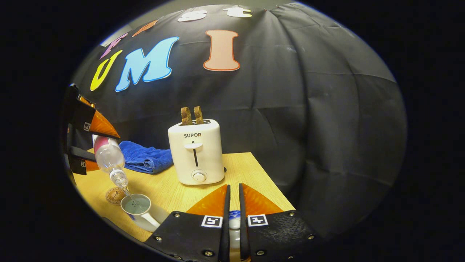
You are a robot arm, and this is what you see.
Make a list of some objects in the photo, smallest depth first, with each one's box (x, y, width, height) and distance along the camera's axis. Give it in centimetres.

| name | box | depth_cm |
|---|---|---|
| white toaster | [168, 119, 57, 66] | 23.6 |
| blue towel | [120, 141, 53, 33] | 31.9 |

